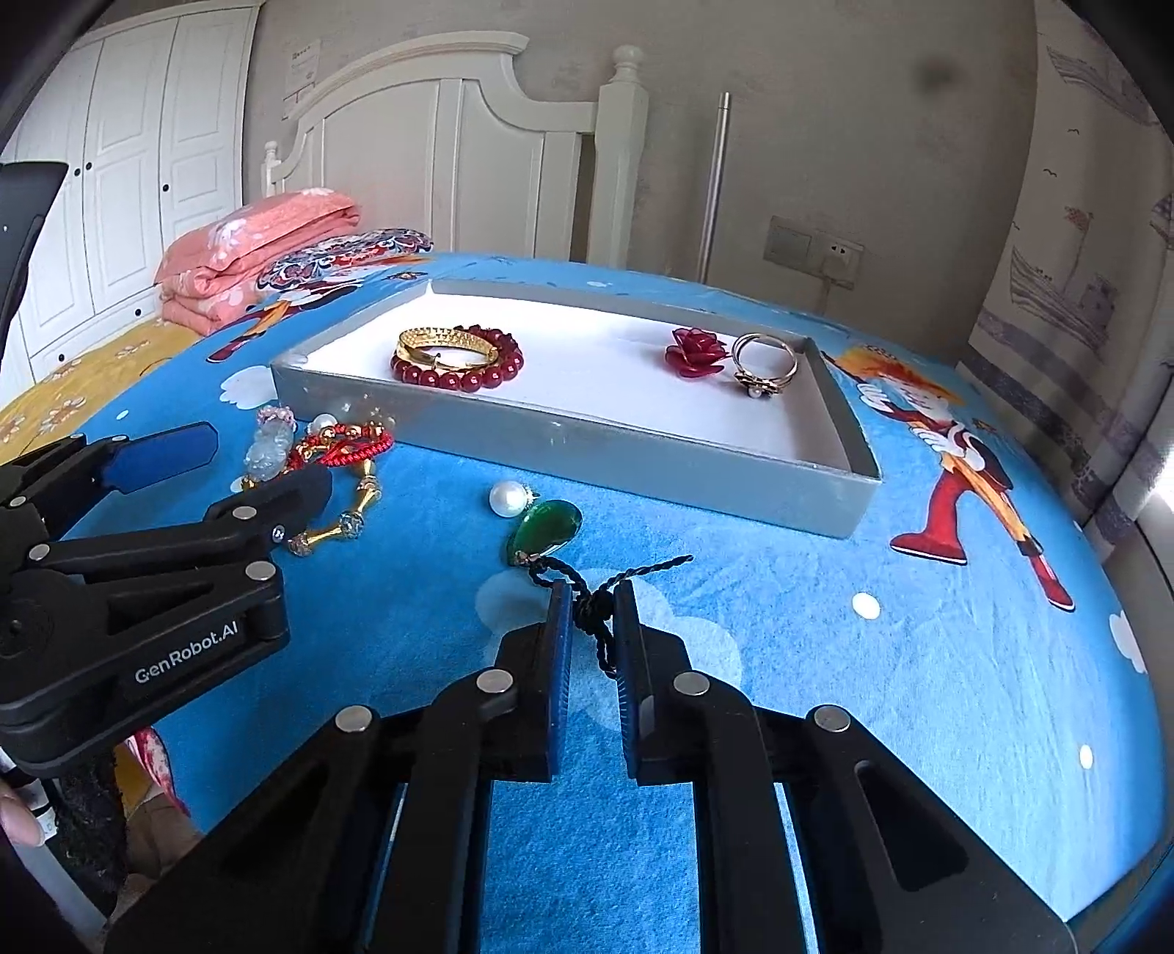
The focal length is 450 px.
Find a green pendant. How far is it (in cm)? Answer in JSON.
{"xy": [548, 525], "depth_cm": 16.0}
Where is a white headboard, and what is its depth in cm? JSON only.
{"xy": [425, 130], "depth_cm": 81.6}
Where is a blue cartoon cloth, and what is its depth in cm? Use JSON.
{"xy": [968, 624], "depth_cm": 13.6}
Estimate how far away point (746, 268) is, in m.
0.752
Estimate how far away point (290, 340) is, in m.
0.305
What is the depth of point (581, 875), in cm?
7.6
